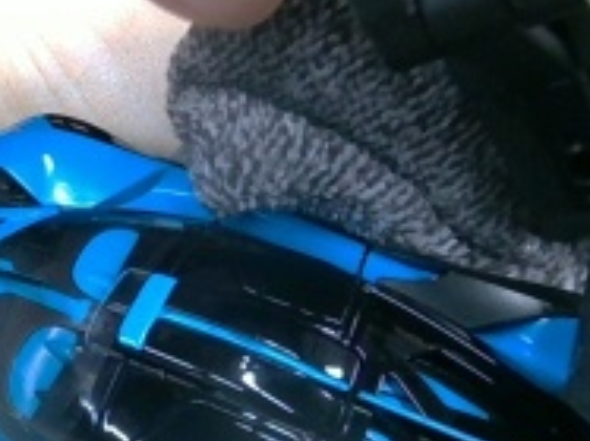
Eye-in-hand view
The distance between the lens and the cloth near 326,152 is 0.114 m.
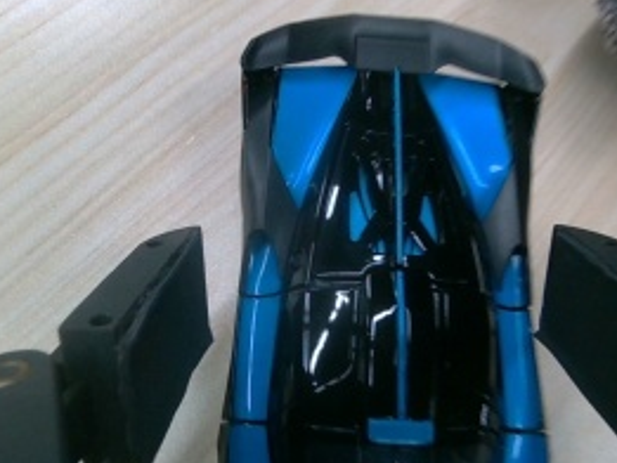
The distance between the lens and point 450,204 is 0.109 m.
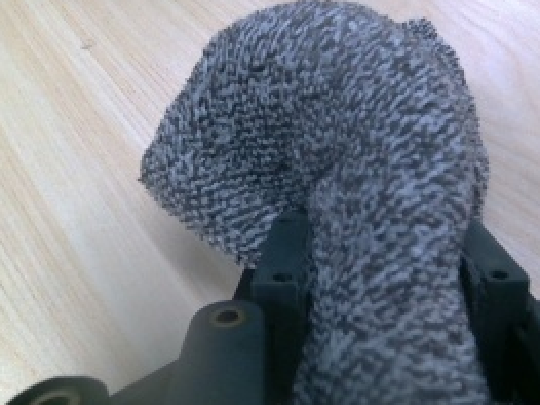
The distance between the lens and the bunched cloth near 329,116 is 0.083 m.
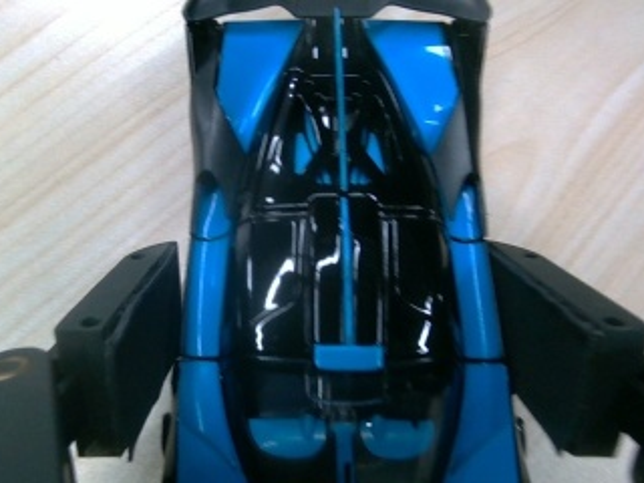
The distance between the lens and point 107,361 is 0.059 m.
